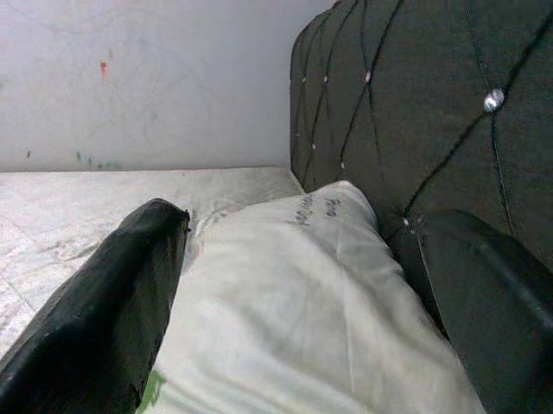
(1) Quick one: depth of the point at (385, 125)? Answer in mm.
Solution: 499 mm
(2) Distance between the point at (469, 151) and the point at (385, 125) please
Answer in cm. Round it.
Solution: 19 cm
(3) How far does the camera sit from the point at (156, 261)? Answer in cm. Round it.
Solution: 8 cm
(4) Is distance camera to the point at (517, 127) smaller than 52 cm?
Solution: Yes
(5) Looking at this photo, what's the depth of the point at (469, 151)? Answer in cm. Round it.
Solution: 32 cm
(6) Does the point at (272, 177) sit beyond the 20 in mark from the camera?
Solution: Yes
